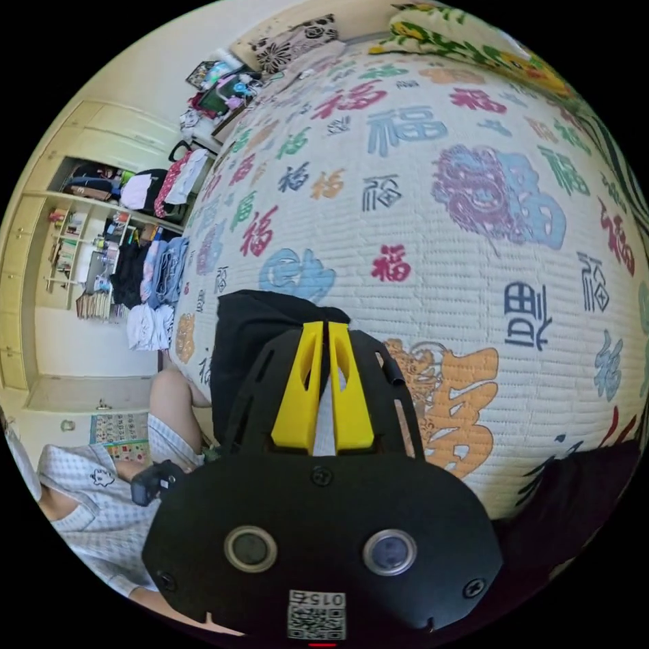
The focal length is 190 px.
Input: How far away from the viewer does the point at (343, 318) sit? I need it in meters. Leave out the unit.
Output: 0.214
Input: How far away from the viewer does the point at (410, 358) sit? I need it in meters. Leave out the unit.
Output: 0.177
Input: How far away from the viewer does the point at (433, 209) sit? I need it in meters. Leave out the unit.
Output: 0.171
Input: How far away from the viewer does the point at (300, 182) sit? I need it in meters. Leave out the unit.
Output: 0.286
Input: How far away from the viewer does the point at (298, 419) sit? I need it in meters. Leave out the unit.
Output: 0.064
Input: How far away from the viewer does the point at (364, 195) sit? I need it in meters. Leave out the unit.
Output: 0.218
